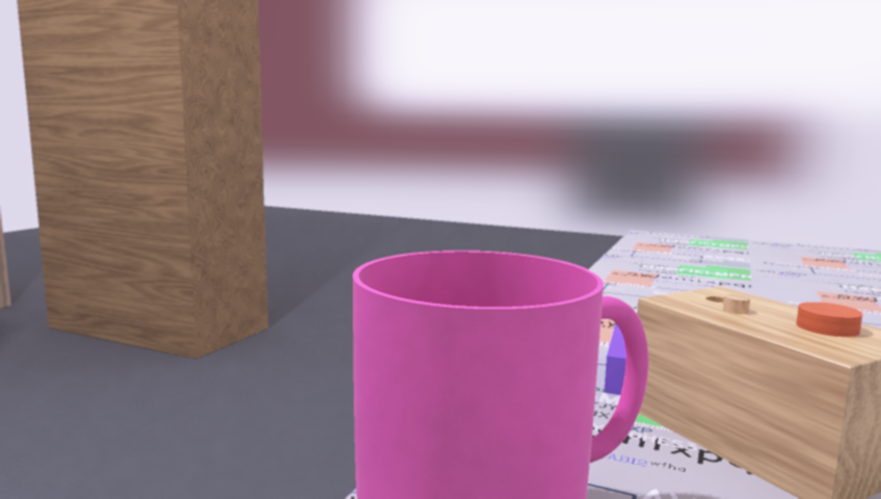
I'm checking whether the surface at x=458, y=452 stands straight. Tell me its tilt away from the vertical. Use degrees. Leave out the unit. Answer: 1
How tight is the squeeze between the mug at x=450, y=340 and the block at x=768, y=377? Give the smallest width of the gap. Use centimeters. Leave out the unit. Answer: 6.4
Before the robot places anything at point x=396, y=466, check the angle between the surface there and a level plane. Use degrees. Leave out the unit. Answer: 89
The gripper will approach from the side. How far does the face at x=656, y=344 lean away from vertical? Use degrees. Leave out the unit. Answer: 0
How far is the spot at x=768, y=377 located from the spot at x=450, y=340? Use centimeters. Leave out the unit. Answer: 18.9
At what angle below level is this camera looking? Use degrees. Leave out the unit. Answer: 11
